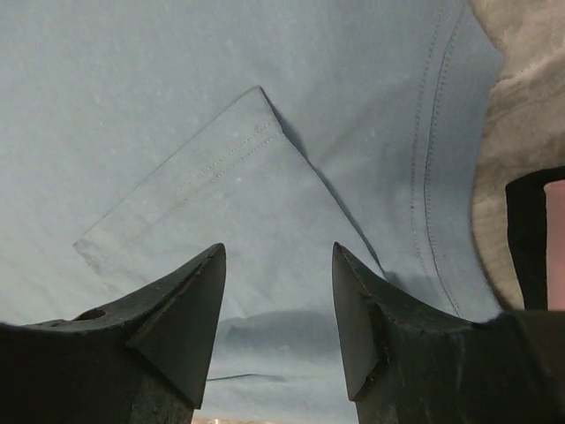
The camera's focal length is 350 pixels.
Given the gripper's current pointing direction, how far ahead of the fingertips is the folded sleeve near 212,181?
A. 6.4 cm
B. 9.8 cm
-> A
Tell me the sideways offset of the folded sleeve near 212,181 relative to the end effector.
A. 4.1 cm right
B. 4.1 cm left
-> B
